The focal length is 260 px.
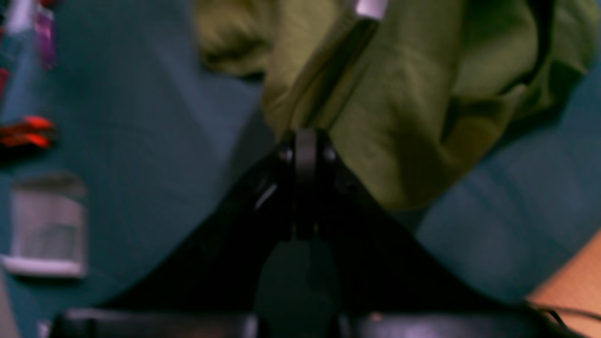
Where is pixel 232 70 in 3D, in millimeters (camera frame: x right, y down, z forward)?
(-70, -97, 244)

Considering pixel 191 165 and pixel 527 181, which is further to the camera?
pixel 191 165

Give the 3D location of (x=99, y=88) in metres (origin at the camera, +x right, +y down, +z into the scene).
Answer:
(-0.229, -0.093, 0.280)

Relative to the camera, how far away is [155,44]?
0.886ft

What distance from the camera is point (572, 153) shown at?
6.88 inches

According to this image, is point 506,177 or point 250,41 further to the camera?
point 250,41

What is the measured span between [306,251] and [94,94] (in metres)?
0.29

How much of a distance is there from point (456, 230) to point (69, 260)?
0.36 metres

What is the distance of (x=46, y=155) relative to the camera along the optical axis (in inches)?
11.26

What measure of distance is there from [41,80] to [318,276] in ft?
1.30

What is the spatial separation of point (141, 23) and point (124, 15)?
0.03m

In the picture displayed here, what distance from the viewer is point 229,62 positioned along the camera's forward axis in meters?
0.24

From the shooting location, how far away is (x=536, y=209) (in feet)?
0.58

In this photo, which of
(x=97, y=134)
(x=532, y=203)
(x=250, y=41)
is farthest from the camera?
(x=97, y=134)

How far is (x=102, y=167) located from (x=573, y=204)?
408 millimetres

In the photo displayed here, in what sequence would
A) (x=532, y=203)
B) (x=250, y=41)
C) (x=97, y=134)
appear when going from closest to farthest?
(x=532, y=203) → (x=250, y=41) → (x=97, y=134)

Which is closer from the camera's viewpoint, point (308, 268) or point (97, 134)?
point (308, 268)

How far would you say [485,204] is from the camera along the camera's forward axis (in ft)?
0.60

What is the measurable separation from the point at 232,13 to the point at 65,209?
0.27 meters

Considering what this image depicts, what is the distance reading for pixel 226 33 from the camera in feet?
0.77

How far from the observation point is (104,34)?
0.29 m

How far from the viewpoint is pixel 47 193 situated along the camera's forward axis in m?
0.28

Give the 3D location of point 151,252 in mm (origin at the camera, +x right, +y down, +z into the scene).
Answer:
(-145, 76, 239)
